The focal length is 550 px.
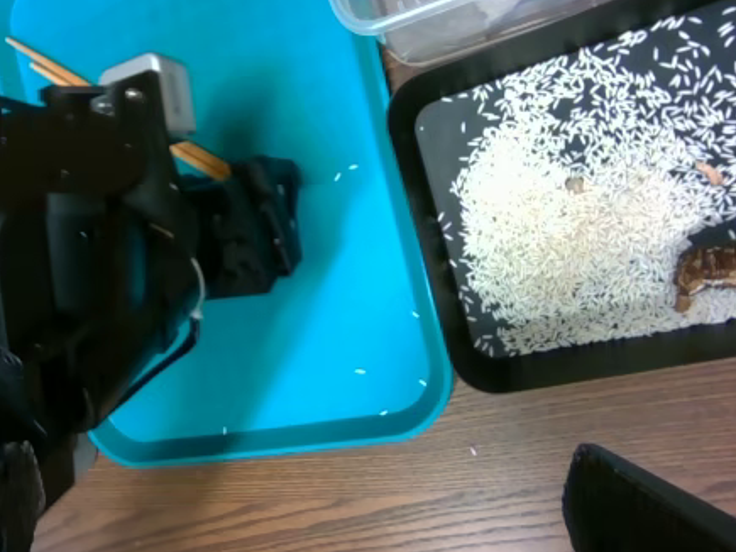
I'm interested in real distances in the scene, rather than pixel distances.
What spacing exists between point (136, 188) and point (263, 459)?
0.29 meters

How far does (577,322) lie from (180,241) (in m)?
0.23

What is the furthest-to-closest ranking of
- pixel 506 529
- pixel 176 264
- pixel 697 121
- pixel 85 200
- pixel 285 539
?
pixel 285 539, pixel 506 529, pixel 697 121, pixel 176 264, pixel 85 200

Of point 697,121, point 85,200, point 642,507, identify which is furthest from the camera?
point 697,121

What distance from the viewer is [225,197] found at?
0.27m

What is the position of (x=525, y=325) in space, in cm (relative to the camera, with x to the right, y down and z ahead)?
(9.4, 3.0, 34.8)

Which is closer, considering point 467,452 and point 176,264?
point 176,264

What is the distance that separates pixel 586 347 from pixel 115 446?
1.163 ft

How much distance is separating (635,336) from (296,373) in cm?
21.3

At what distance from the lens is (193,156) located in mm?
377

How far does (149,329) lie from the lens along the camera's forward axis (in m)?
0.22

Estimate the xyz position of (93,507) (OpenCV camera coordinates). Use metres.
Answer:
(-0.240, 0.203, 0.455)

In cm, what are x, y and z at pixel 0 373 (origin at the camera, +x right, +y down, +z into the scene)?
(-12.2, 3.3, 16.8)

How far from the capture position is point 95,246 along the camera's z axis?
17.1 centimetres

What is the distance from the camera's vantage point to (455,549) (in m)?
0.38

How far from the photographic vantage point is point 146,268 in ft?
0.71

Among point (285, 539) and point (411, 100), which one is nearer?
point (411, 100)

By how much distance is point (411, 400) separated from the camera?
37.1 cm

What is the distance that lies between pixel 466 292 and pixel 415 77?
134 mm

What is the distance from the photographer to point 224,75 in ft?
1.23

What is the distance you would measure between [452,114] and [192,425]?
0.29 m

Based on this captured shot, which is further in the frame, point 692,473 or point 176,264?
point 692,473

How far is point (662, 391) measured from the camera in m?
0.34
